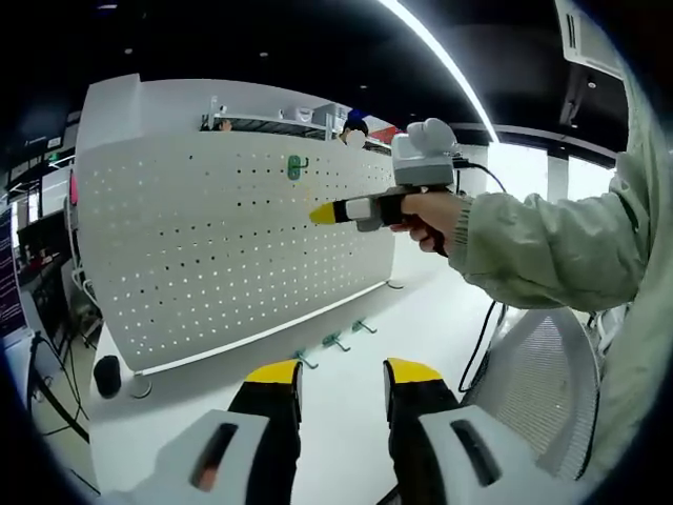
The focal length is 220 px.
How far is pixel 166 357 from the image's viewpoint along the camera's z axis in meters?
0.266

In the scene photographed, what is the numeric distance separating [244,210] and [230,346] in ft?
0.808

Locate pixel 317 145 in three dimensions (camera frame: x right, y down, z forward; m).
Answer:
(-0.043, -0.209, 0.380)

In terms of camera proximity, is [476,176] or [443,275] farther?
[476,176]

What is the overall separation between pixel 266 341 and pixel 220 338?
9.1 centimetres

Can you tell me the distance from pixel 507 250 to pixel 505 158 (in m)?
6.145

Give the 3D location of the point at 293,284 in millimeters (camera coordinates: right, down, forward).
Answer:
(-91, 54, 430)

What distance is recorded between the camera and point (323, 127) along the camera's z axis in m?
2.529

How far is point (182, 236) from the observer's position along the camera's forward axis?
26.2 cm

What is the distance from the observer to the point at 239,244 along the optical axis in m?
0.331

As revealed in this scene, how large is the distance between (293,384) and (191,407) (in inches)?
11.32

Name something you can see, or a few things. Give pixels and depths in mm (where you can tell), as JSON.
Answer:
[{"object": "cable", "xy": [480, 338]}, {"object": "mesh chair", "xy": [542, 389]}, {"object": "white table", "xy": [347, 400], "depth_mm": 274}]

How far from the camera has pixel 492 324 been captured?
0.438 metres

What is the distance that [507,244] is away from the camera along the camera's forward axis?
15.3 centimetres

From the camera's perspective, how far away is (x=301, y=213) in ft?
1.313

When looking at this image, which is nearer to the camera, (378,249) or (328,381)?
(328,381)

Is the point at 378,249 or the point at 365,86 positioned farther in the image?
the point at 365,86

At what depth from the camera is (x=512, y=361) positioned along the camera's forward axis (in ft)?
0.852
